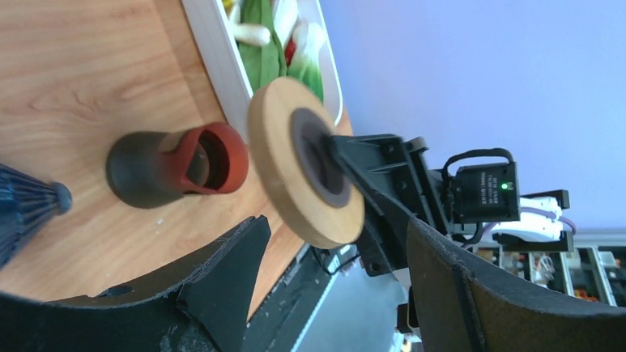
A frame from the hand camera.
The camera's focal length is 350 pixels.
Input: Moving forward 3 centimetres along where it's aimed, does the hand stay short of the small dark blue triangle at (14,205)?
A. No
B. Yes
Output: B. Yes
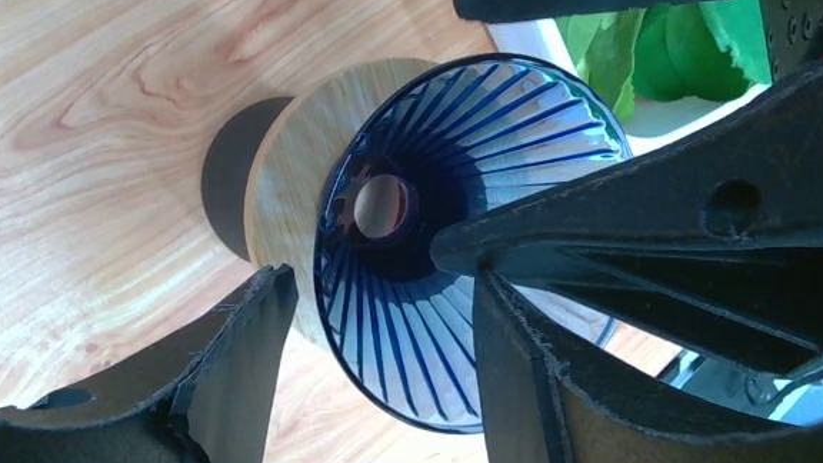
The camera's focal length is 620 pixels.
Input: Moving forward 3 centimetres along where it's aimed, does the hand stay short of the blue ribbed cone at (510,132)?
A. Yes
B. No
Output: A. Yes
